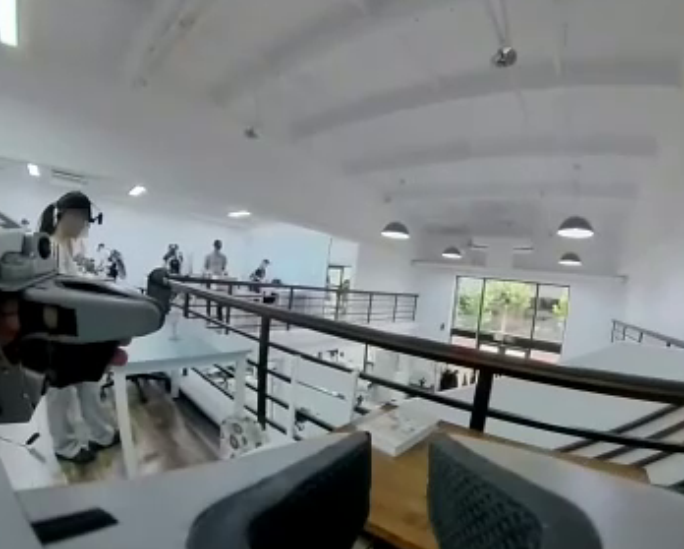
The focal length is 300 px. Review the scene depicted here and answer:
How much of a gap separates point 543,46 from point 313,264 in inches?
211.68

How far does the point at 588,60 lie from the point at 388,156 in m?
3.777

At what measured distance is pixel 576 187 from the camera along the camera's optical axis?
14.409ft

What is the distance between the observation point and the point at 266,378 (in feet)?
6.560

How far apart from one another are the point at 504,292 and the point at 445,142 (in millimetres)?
3650

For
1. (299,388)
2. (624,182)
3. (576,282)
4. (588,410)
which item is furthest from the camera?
(576,282)

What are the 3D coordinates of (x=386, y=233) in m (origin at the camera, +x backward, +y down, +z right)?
(-5.643, -0.804, 0.841)

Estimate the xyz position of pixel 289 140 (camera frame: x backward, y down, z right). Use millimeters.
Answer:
(-5495, -2546, -1040)

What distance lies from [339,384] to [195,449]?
1.430m

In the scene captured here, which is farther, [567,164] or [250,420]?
[567,164]

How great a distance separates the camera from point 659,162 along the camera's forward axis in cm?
272.8

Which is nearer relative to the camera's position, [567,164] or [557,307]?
[567,164]

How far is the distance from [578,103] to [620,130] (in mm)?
910

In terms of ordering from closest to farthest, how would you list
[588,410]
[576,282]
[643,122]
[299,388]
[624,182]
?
[299,388] → [588,410] → [643,122] → [624,182] → [576,282]

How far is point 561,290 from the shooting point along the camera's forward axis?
17.988 feet

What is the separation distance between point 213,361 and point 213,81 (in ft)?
13.126

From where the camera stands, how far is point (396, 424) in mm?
939

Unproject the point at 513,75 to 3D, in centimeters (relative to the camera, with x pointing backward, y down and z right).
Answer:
(-278.6, -242.1, 193.8)

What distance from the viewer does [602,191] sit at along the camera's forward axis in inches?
162.25

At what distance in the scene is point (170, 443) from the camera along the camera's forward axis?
1.907 m

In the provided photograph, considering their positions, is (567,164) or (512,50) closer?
(512,50)

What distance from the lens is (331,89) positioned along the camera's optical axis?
3872 mm

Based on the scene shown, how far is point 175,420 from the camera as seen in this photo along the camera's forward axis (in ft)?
7.396
